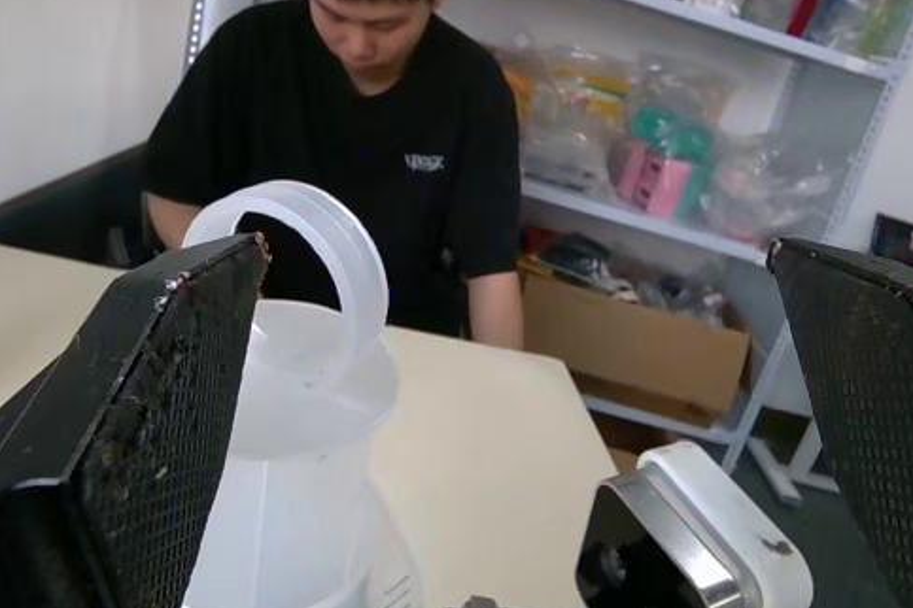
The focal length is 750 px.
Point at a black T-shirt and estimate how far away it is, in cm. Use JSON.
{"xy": [344, 125], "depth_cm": 99.1}
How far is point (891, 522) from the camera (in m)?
0.08
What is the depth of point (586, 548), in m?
0.20
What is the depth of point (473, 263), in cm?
104.0
